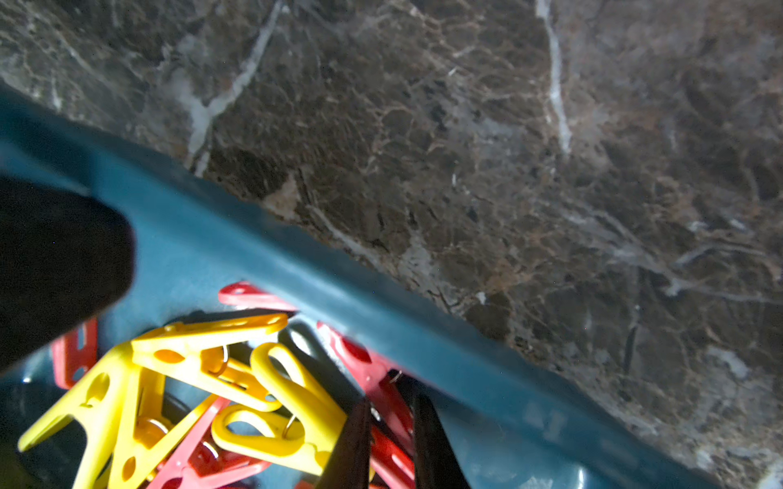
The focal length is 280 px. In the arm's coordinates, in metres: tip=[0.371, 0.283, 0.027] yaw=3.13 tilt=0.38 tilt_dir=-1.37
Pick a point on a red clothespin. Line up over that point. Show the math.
Red clothespin: at (388, 406)
Spot straight below the gripper: (389, 408)
Offset right in the image ≈ 0.000 m
Offset up in the image ≈ 0.001 m
Image right, in the arm's axes = (cos(yaw), sin(yaw)) = (cos(3.13), sin(3.13)) = (-1.000, 0.012)
Image up, in the arm's axes = (-sin(yaw), cos(yaw)) = (-0.012, -1.000)
Move = offset right · image right + offset up · image up = 0.000 · (-1.000, 0.012) + 0.001 · (-0.012, -1.000) = (0.000, -0.001) m
Target = tip + move = (0.371, 0.283) + (0.000, -0.001) = (0.371, 0.282) m
Distance to move = √(0.000² + (-0.001)²) = 0.001 m
Already lined up (within 0.02 m)? 0.001 < 0.02, so yes
